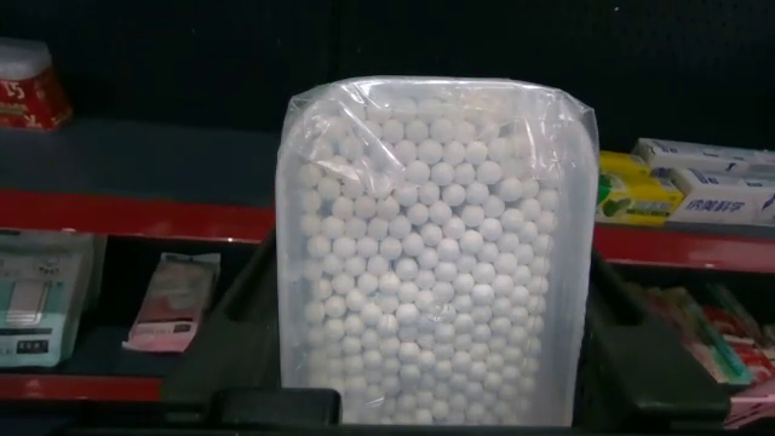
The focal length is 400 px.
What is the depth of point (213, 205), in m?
0.404
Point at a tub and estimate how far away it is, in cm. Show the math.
Location: (30, 82)
Endpoints: (35, 41), (35, 128)
Span in pixels = 128 - 41 = 87 px
True span: about 9.7 cm
Depth = focal length * true span / span in pixels = 400 * 9.7 / 87 = 44.6 cm
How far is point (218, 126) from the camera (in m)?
0.518
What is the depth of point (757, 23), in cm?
60.0
